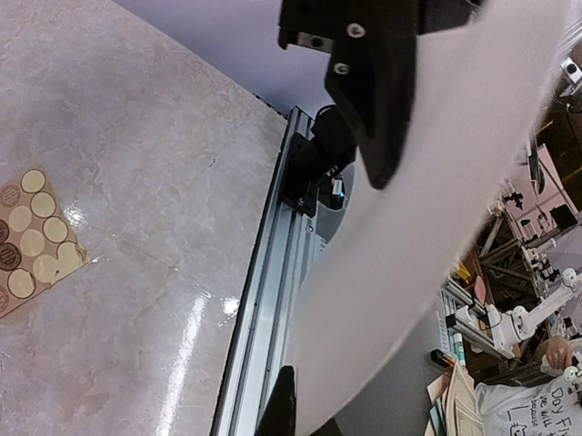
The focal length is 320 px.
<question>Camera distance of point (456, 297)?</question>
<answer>76.2 centimetres</answer>
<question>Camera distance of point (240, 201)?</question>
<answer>44.3 centimetres</answer>
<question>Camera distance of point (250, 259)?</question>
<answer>40.0 centimetres</answer>
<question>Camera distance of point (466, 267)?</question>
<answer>291.0 centimetres</answer>
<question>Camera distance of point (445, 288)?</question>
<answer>73.6 centimetres</answer>
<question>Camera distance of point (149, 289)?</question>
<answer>29.1 centimetres</answer>
